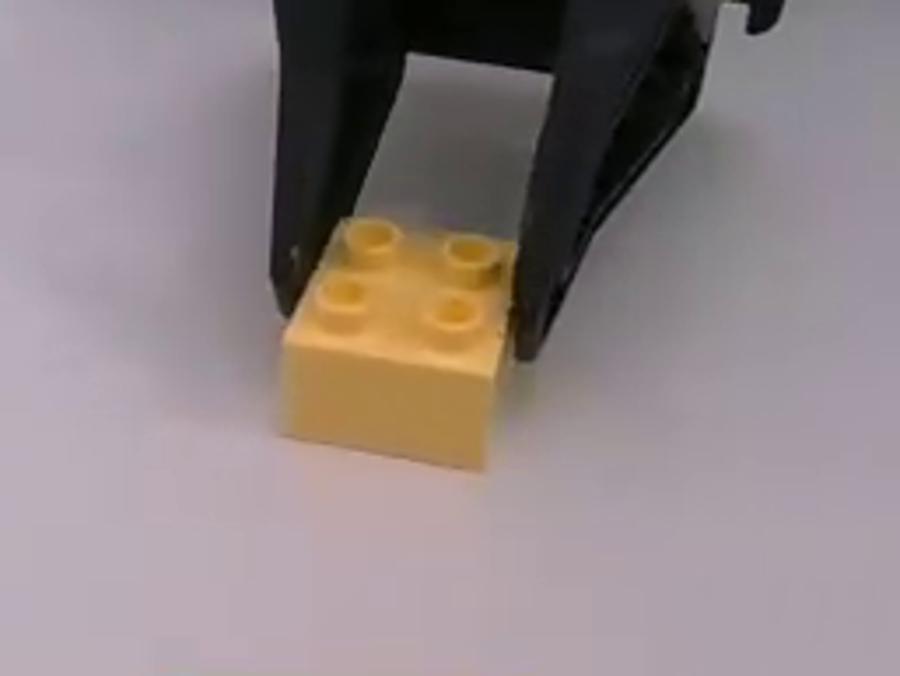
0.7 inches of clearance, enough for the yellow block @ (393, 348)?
no

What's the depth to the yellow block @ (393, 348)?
About 20.1 centimetres.

